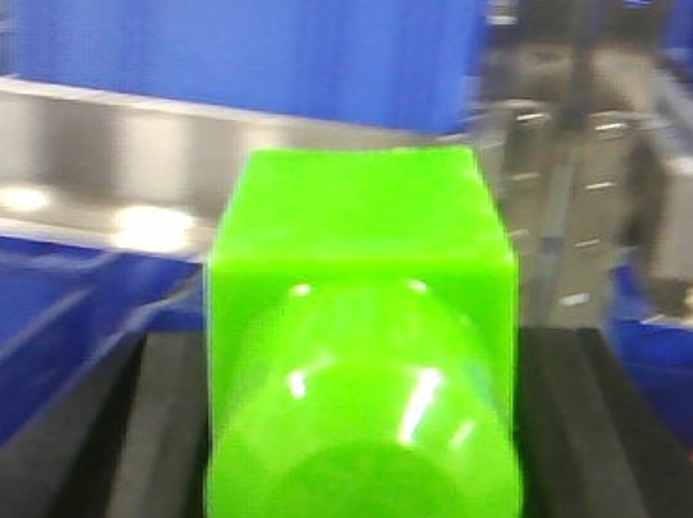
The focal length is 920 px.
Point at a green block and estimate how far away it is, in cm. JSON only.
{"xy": [363, 473], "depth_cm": 8.2}
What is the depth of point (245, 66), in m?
0.650
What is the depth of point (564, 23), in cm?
65.4
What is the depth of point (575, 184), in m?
0.675
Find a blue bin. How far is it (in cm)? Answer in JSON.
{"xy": [301, 0], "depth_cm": 62.4}
